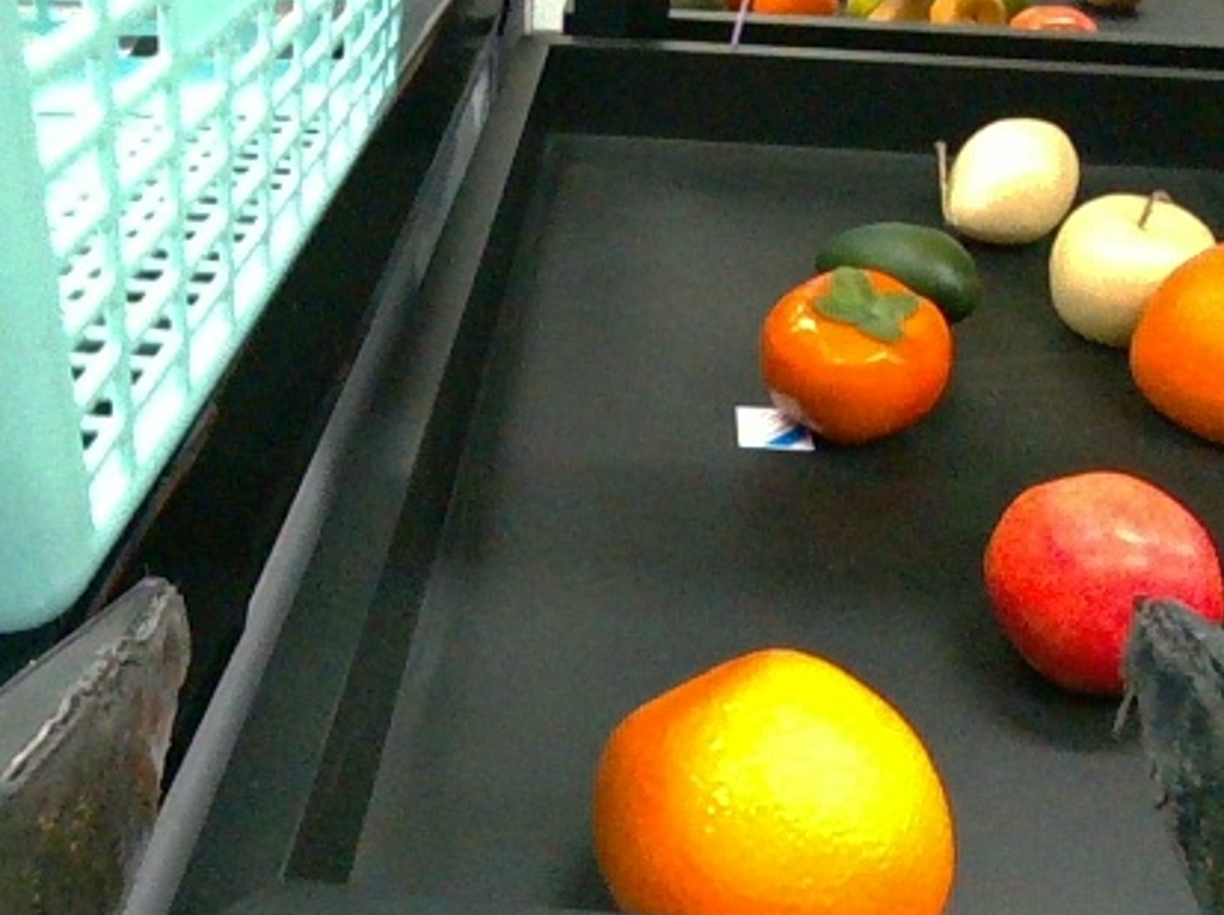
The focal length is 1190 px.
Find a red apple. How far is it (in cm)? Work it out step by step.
Location: (1092, 543)
Edges: (1008, 638), (1185, 508)
Apparent span = sqrt((1185 - 1008)**2 + (638 - 508)**2) = 220 px
True span ~ 7.6 cm
Depth = focal length * true span / apparent span = 1190 * 7.6 / 220 = 41.1 cm
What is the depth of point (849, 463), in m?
0.58
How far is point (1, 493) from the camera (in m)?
0.20
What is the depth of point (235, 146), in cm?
29.7
